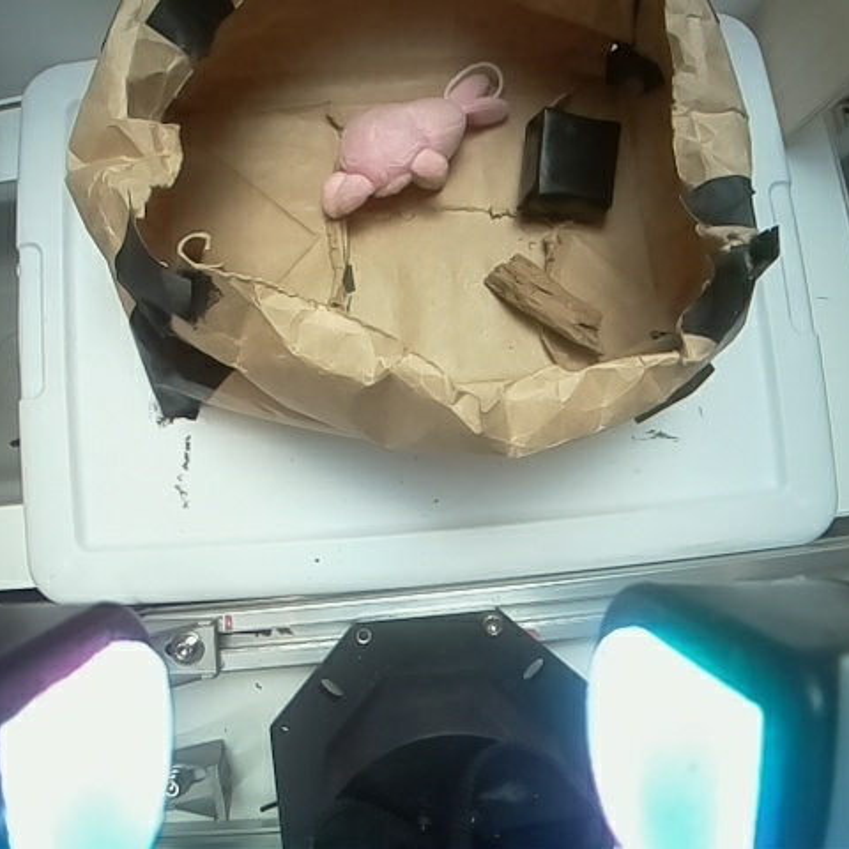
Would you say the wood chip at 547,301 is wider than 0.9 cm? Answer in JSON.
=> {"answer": true}
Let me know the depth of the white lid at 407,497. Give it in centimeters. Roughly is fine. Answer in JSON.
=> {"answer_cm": 30}
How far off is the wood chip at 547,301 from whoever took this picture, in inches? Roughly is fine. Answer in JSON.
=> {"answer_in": 11}
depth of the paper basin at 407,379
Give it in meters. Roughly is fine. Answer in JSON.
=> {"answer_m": 0.19}
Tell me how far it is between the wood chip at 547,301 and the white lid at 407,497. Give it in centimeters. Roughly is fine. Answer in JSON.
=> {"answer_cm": 12}
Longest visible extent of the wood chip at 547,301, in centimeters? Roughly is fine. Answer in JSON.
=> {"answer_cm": 6}
